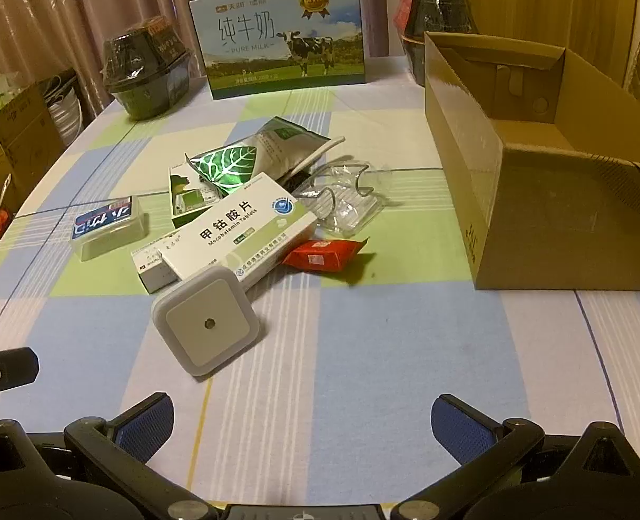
(1) Tell which is farther away: the surface at (428, 272) or the surface at (357, 0).
Solution: Seen from the camera, of the surface at (428, 272) and the surface at (357, 0) the further one is the surface at (357, 0).
(2) Which is farther out, the surface at (471, 175) or the surface at (393, 155)?
Solution: When the surface at (471, 175) and the surface at (393, 155) are compared by camera distance, the farther is the surface at (393, 155).
(3) What's the 3D distance the surface at (428, 272) to the surface at (213, 283)?
Solution: The Euclidean distance from the surface at (428, 272) to the surface at (213, 283) measures 17cm.
(4) Estimate the camera's range to the surface at (363, 335).
Solution: Along the camera's viewing axis, the surface at (363, 335) is 28cm out.
(5) Tell me the distance between the camera and the surface at (372, 375).
Solution: The range from the camera to the surface at (372, 375) is 26cm.
(6) Camera-to-surface at (213, 283) range?
Solution: The surface at (213, 283) sits 26cm from the camera.
